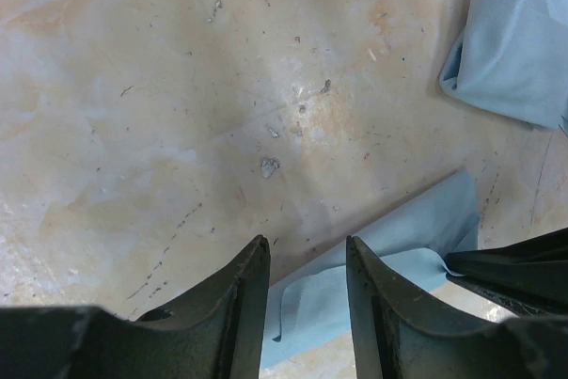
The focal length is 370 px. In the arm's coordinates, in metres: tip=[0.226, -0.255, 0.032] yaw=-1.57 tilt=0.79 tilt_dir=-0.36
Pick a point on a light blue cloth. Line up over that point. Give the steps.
Light blue cloth: pixel (525, 57)
Going straight down, the gripper lands at: (292, 234)
Gap right in the picture ≈ 0.109 m
Gap up in the picture ≈ 0.081 m
Picture right, in the arm's axes = (cos(yaw), sin(yaw)) = (cos(-1.57), sin(-1.57)) = (0.001, -1.000)
Picture up, in the arm's axes = (-sin(yaw), cos(yaw)) = (1.000, 0.001)
Move = gap right × picture right + gap up × picture up = 0.109 × (0.001, -1.000) + 0.081 × (1.000, 0.001) = (0.081, -0.109) m
New position = tip + move = (0.226, -0.255) + (0.081, -0.109) = (0.307, -0.364) m
Distance to move = √(0.081² + (-0.109)²) = 0.136 m
Lined up to begin with (within 0.02 m)? 0.136 ≥ 0.02, so no
